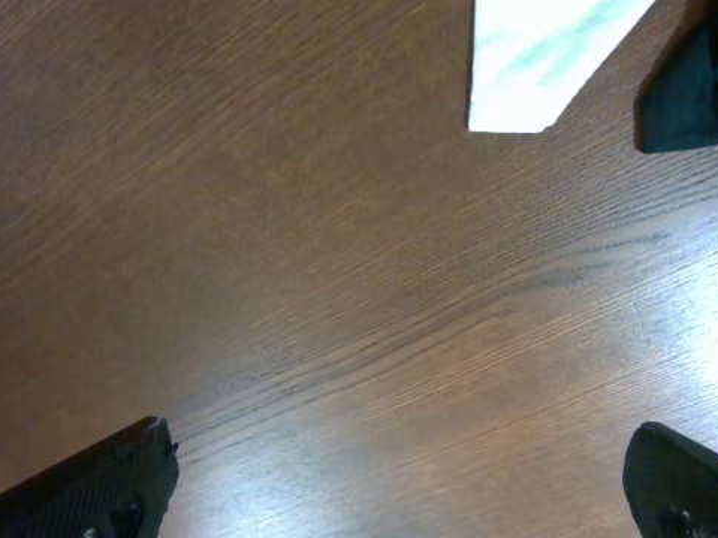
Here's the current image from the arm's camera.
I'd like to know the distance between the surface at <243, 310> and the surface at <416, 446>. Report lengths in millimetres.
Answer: around 150 mm
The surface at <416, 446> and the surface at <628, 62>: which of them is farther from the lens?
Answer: the surface at <416, 446>
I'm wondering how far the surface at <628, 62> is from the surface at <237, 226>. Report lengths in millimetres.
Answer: around 233 mm
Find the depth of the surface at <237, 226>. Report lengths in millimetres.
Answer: around 301 mm
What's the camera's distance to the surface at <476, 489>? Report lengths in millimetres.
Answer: around 336 mm
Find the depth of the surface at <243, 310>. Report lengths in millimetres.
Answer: around 321 mm
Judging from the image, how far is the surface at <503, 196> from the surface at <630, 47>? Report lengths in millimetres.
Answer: around 95 mm
